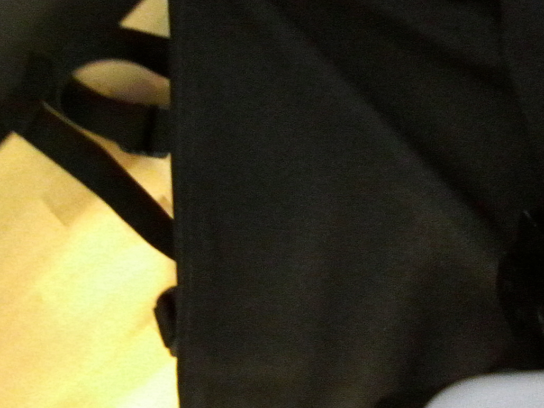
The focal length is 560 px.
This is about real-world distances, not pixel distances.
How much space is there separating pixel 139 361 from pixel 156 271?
0.06 m

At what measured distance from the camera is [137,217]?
37.4 cm

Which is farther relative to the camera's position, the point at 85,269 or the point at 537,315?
the point at 85,269

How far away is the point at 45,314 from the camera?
0.40 m

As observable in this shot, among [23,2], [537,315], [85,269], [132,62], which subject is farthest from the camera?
[23,2]

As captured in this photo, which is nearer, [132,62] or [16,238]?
[132,62]

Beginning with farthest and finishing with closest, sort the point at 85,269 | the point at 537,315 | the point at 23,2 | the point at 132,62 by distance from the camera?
the point at 23,2 > the point at 85,269 > the point at 132,62 > the point at 537,315

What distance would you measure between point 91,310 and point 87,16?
32.6cm

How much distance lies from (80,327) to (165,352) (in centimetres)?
6.3

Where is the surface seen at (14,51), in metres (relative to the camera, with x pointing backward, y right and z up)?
(-0.564, -0.239, 0.143)

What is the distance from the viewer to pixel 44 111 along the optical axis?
0.39 meters

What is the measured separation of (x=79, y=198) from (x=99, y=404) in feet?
0.46

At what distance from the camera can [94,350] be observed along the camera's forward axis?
0.40 meters

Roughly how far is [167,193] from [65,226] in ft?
0.25

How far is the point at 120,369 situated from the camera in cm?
39.1

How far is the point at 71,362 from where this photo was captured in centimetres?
40.1

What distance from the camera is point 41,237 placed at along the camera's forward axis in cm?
40.1

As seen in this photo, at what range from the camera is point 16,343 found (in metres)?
0.41

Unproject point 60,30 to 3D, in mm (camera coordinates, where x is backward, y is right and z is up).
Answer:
(-578, -203, 168)

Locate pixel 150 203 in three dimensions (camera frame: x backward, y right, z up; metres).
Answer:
(-0.372, -0.077, 0.000)

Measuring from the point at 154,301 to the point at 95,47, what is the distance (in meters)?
0.16

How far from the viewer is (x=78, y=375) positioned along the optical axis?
1.311ft
